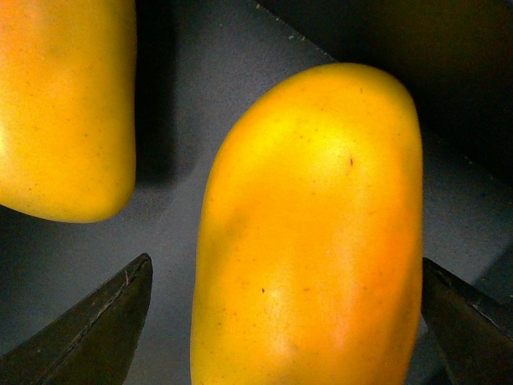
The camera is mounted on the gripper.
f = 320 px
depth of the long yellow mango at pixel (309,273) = 7 centimeters
